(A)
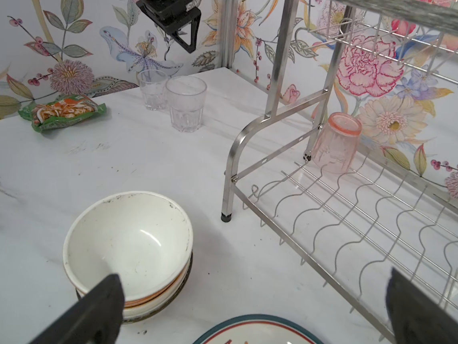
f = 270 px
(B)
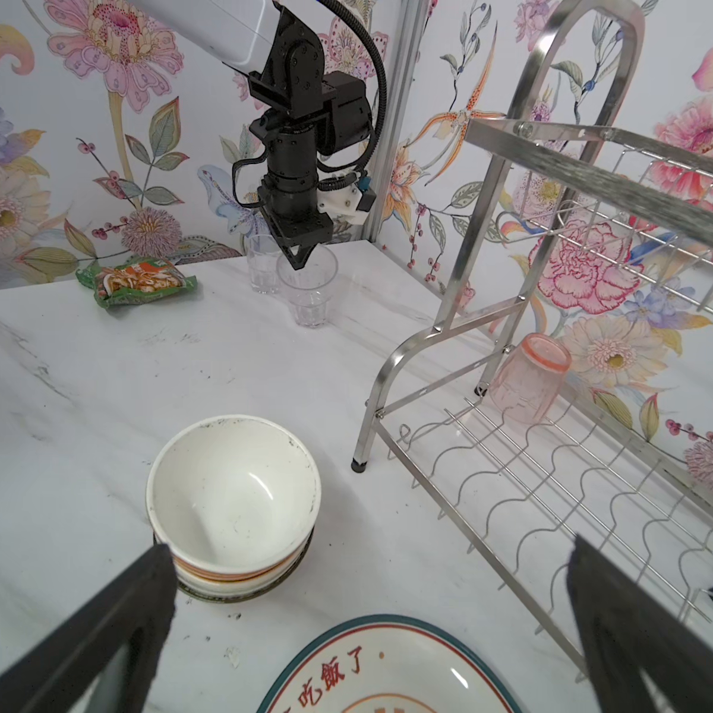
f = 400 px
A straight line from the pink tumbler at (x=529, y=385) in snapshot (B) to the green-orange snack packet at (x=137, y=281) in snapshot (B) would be 20.5 in long.
